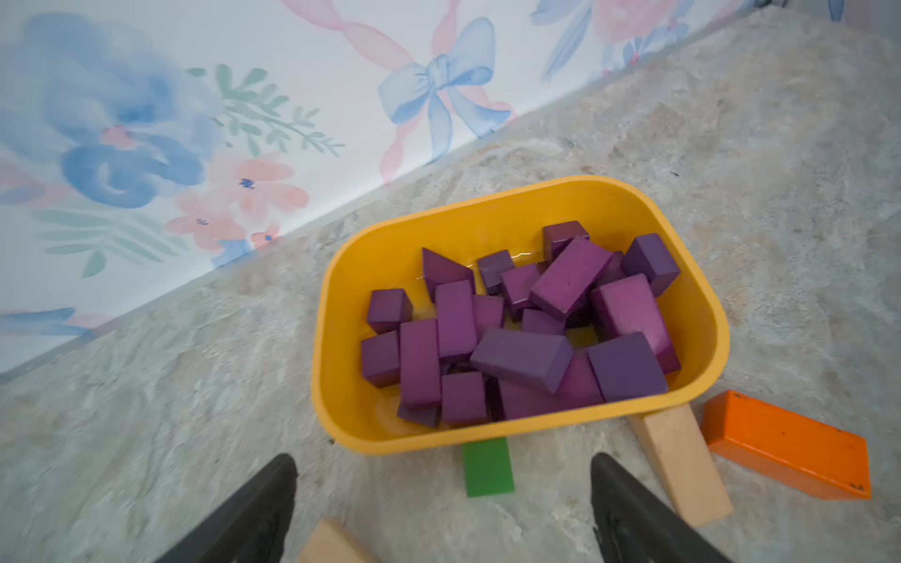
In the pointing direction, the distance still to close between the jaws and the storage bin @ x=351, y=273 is 17.2 centimeters.
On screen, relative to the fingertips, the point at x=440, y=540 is lower.
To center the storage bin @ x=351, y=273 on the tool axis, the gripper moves 7.6 centimeters left and 2.0 centimeters down.
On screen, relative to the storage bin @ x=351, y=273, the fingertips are lower.
